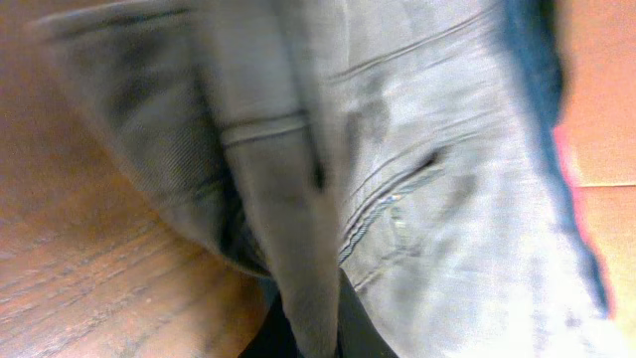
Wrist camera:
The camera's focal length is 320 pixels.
Question: Say the depth of the point at (x=200, y=44). Report lengths in centimeters.
Answer: 15.7

Question: Say the depth of the point at (x=123, y=264). Report lengths in centimeters.
Answer: 14.5

Question: Say the depth of the point at (x=183, y=237). Report lengths in centimeters.
Answer: 15.9

Question: Say the depth of the point at (x=300, y=93). Report lengths in centimeters.
Answer: 18.3

Question: Say the depth of the point at (x=81, y=318). Report lengths in centimeters.
Answer: 13.5

Question: Say the depth of the point at (x=240, y=219). Report lengths in centimeters.
Answer: 16.5

Question: Camera distance of the point at (x=148, y=81) (centimeters)?
Answer: 14.9

Question: In three-dimensional space, how far apart are the point at (x=240, y=219) and the point at (x=183, y=237) (centimeters)?
Answer: 2.9

